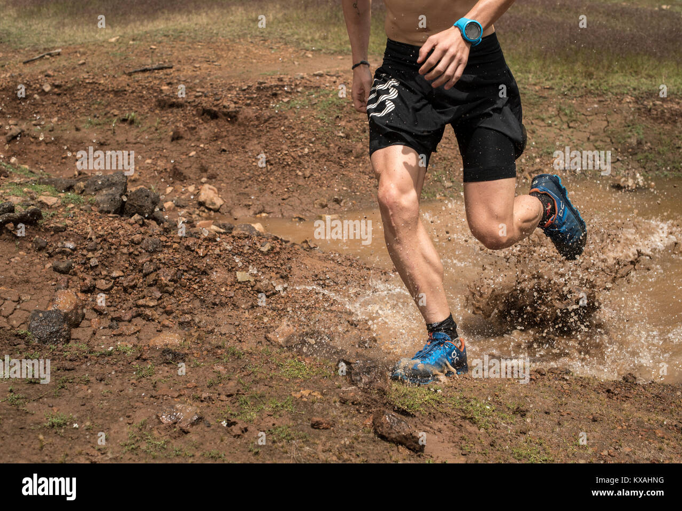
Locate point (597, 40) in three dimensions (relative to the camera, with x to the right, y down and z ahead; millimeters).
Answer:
(3932, -3304, 9152)

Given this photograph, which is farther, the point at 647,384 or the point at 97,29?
the point at 97,29

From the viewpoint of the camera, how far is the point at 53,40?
10117mm

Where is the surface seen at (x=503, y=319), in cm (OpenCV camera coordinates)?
(104, 41, 380)

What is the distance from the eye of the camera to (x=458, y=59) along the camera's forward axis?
2.53m

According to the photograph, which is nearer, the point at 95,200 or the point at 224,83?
the point at 95,200

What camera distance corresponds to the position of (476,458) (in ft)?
7.57

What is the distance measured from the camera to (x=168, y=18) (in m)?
11.4

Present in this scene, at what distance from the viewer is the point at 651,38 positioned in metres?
9.50

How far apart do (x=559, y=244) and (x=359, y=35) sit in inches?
70.6

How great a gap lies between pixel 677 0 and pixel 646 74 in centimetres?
747

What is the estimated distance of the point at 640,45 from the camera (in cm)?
908

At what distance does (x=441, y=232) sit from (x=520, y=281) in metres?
1.44

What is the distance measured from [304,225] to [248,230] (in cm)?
88

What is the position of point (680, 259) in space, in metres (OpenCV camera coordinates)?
(2.58, 0.03, 4.53)

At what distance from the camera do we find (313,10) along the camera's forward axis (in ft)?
37.4

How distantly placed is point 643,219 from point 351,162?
9.49 feet

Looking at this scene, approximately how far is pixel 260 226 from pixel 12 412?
2991 millimetres

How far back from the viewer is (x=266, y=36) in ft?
31.8

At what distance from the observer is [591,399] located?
2.87 m

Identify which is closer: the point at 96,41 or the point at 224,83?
the point at 224,83
